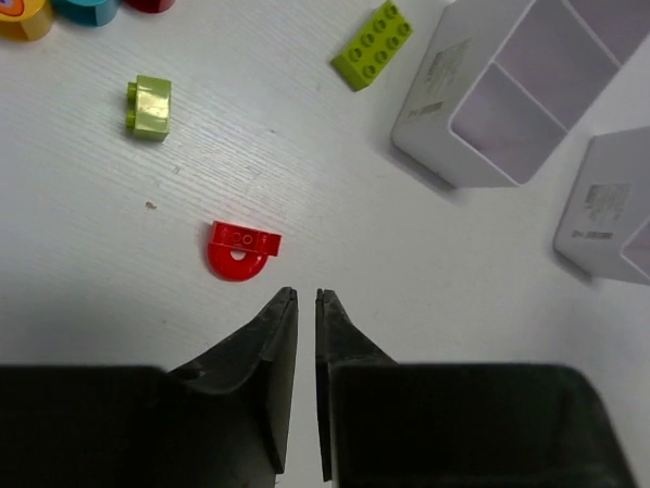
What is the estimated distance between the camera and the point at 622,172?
43.2 cm

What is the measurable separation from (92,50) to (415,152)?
243 millimetres

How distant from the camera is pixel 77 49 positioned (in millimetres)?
258

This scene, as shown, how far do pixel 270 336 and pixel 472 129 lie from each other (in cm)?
33.8

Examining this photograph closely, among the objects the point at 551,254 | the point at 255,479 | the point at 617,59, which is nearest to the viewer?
the point at 255,479

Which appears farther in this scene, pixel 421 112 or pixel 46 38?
pixel 421 112

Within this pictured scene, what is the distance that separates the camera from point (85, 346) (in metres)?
0.271

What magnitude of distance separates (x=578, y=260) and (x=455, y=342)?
178 mm

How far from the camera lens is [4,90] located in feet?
0.799

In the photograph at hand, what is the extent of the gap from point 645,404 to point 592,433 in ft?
2.341

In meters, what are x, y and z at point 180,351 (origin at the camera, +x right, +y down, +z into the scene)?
(-0.102, 0.076, 0.298)

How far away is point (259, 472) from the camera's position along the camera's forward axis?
0.076 m

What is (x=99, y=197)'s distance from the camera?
0.269 meters

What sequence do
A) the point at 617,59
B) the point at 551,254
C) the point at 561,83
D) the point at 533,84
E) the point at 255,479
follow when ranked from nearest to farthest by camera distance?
the point at 255,479 < the point at 617,59 < the point at 561,83 < the point at 533,84 < the point at 551,254

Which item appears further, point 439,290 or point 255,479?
point 439,290

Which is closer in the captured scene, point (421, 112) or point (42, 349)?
point (42, 349)

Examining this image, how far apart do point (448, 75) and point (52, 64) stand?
10.43 inches

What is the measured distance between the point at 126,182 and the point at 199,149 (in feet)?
0.172

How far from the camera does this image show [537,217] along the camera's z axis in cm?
45.0

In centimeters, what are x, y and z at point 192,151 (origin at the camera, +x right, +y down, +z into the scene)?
(-9.1, -6.3, 29.2)

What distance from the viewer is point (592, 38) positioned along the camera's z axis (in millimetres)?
295

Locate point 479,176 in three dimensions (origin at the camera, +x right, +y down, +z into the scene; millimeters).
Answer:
(127, -55, 350)

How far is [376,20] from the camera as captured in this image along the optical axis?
1.060 ft
